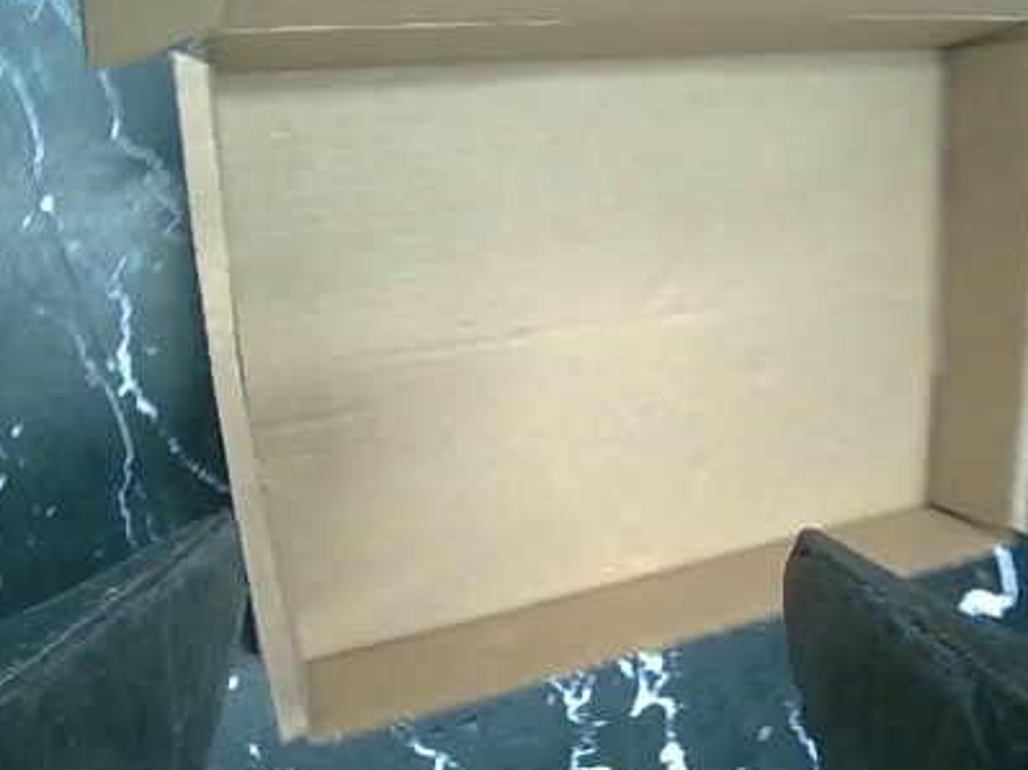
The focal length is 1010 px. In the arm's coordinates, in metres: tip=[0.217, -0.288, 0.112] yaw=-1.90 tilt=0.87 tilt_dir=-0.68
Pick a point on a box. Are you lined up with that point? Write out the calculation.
Box: at (622, 122)
Spot straight below the gripper: (372, 483)
Offset right in the picture ≈ 0.059 m
Offset up in the picture ≈ 0.084 m
Picture right, in the arm's axes = (cos(yaw), sin(yaw)) = (cos(-1.90), sin(-1.90)) = (-0.323, -0.946)
Picture up, in the arm's axes = (-sin(yaw), cos(yaw)) = (0.946, -0.323)
Move = offset right × picture right + offset up × picture up = 0.059 × (-0.323, -0.946) + 0.084 × (0.946, -0.323) = (0.060, -0.083) m
Goal = tip + move = (0.217, -0.288) + (0.060, -0.083) = (0.277, -0.371) m
Length of the move = √(0.060² + (-0.083)²) = 0.102 m
Lined up (within 0.02 m)? 0.102 ≥ 0.02, so no
